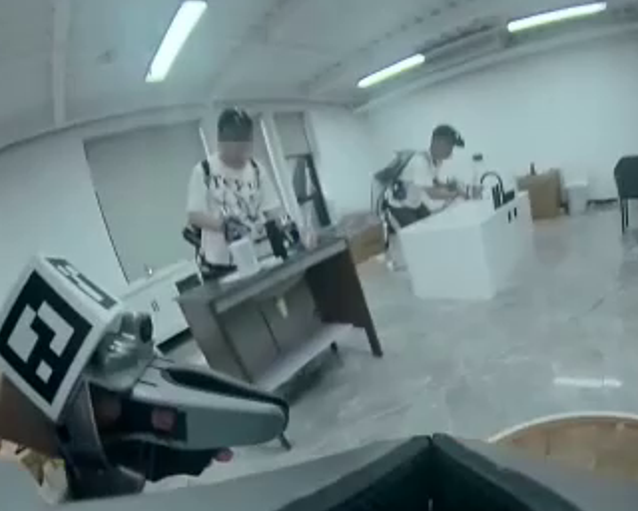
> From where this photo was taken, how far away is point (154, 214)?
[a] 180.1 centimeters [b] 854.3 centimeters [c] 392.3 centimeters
c
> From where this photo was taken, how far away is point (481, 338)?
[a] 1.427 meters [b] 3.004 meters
a
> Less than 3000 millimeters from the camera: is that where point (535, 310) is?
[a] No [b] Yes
b
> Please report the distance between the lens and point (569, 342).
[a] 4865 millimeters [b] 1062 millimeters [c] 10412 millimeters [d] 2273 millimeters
b
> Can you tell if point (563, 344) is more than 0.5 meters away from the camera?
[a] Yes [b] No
a
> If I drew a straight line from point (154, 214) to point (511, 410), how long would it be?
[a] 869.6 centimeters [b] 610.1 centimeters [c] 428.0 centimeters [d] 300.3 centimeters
c
